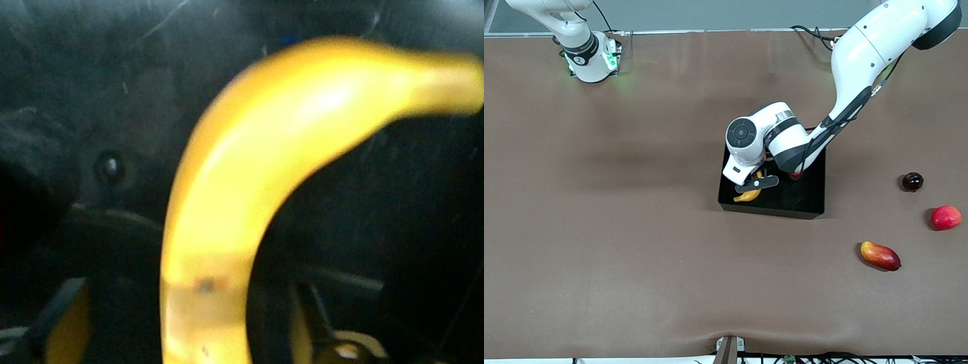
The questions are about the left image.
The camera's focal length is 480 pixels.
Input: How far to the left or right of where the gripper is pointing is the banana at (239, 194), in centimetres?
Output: 1.7 cm to the right
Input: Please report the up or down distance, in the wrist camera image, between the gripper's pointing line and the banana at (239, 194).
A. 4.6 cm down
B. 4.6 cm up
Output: B
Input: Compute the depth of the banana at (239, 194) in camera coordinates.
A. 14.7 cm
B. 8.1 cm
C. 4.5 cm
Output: A
